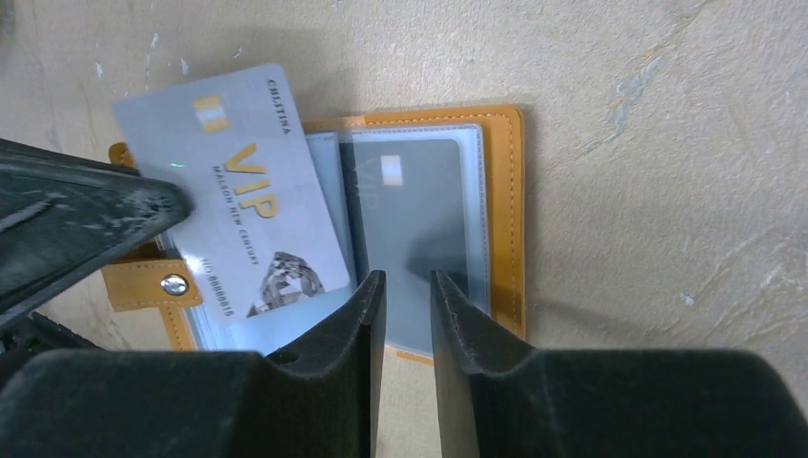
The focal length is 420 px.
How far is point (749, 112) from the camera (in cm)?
10.3
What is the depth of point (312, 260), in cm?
16.0
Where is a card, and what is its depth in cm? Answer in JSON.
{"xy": [212, 129], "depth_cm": 13.8}
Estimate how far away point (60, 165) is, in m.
0.120
